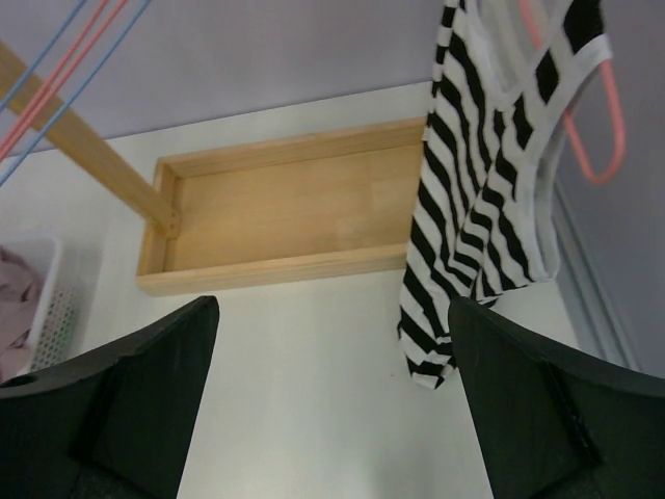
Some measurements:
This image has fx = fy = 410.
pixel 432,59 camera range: 71.4 centimetres
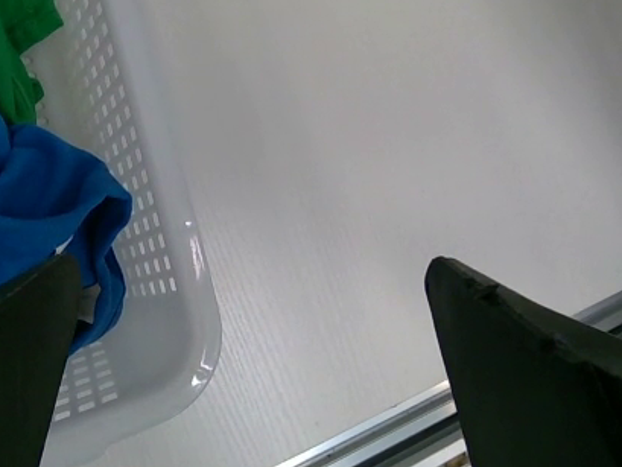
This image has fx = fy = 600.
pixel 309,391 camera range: 38.6 centimetres
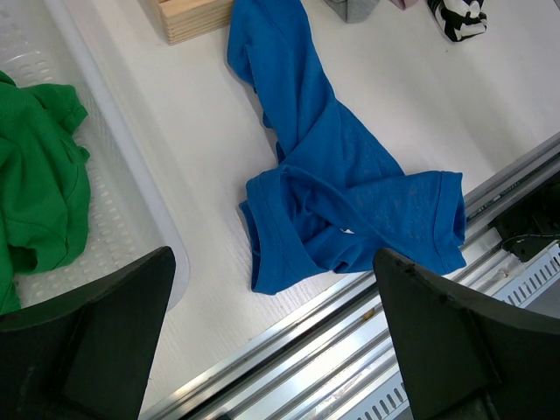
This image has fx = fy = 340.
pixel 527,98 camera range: 50.8 centimetres
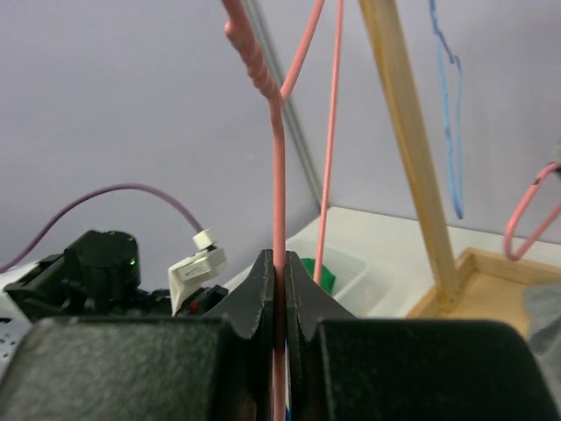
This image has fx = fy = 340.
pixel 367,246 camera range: 89.5 centimetres
